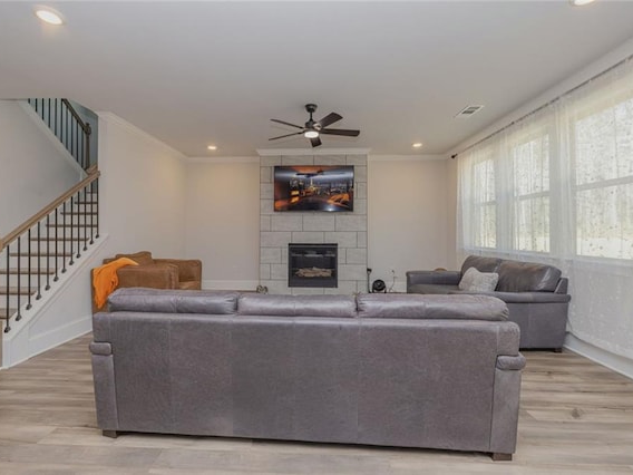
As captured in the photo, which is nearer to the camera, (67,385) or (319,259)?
(67,385)

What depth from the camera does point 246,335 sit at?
1.78m

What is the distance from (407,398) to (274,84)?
10.2ft

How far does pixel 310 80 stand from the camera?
3.51m

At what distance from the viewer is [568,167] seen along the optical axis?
3552 mm

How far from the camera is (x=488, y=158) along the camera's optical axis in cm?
523

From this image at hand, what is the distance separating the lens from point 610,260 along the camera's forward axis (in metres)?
3.10

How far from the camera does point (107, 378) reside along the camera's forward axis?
1831 mm

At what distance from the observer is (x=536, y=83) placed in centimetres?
371

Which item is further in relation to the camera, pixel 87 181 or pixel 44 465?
pixel 87 181

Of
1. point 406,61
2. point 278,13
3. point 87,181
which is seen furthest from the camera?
point 87,181

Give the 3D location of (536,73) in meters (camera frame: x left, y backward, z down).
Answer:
(-2.13, -3.47, -1.60)

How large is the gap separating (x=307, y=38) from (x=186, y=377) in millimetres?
2554

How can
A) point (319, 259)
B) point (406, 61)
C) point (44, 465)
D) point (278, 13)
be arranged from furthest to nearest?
point (319, 259)
point (406, 61)
point (278, 13)
point (44, 465)

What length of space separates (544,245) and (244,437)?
3750 mm

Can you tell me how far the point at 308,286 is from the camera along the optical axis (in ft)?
21.2

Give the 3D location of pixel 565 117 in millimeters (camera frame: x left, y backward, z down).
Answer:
(-2508, -3611, -1208)

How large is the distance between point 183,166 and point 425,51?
534cm

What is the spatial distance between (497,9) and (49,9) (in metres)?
3.08

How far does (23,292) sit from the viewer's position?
3.53 m

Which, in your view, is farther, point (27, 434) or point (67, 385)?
point (67, 385)

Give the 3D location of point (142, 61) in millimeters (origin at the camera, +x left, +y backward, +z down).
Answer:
(1571, -3072, -1575)

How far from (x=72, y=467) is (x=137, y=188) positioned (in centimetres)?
424
